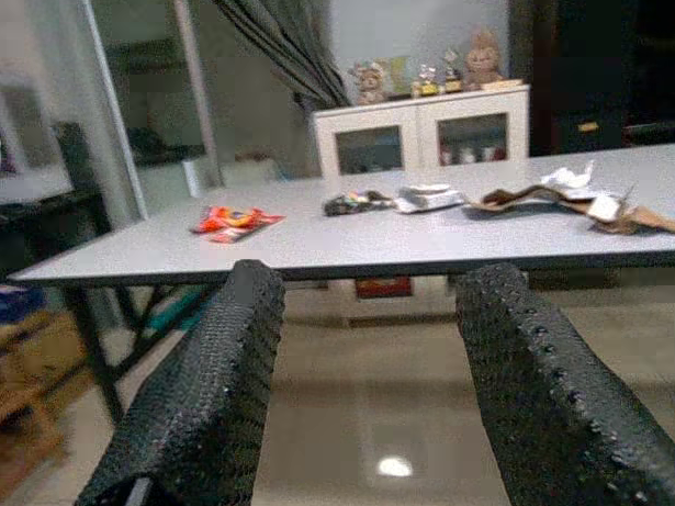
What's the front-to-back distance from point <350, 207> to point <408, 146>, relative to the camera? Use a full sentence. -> The depth of point <408, 146> minus the depth of point <350, 207> comes out to 693 mm.
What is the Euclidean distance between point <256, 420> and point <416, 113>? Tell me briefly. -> The distance of point <256, 420> from point <416, 113> is about 1478 mm.
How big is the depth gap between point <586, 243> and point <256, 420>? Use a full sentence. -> Seen from the camera, point <586, 243> lies further off than point <256, 420> by about 437 mm.
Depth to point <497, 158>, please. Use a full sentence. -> Relative to the camera, point <497, 158> sits at a depth of 1508 mm.
